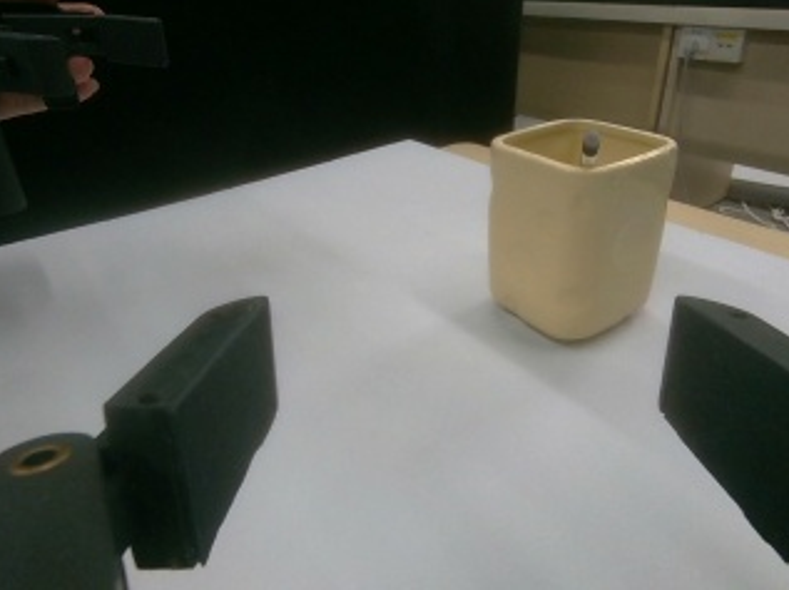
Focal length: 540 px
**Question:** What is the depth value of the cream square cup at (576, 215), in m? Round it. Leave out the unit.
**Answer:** 0.28

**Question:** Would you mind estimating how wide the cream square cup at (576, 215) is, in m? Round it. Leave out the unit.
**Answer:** 0.10

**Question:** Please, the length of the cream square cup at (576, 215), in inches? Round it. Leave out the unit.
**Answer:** 5

